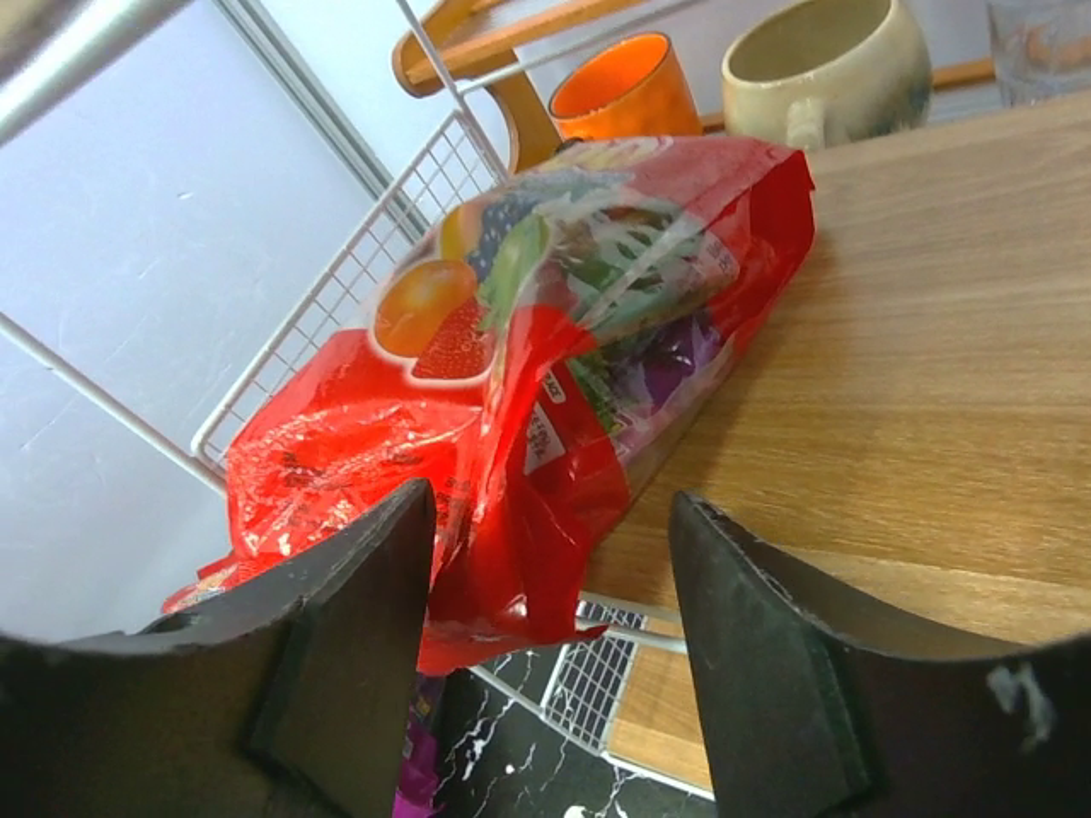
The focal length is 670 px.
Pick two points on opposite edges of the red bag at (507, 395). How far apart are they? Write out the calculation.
Actual size: about 9.6 cm
Opposite edges: (368, 312), (646, 478)
Apparent size = sqrt((646 - 368)^2 + (478 - 312)^2) = 324 px
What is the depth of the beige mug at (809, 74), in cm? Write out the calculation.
Actual size: about 9.7 cm
Opposite edges: (723, 74), (929, 74)
Apparent size = 929 - 723 = 206 px
Distance = focal length * actual size / apparent size = 670 * 9.7 / 206 = 31.5 cm
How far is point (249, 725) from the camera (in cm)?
6.3
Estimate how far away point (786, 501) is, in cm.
16.6
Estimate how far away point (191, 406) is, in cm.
75.5
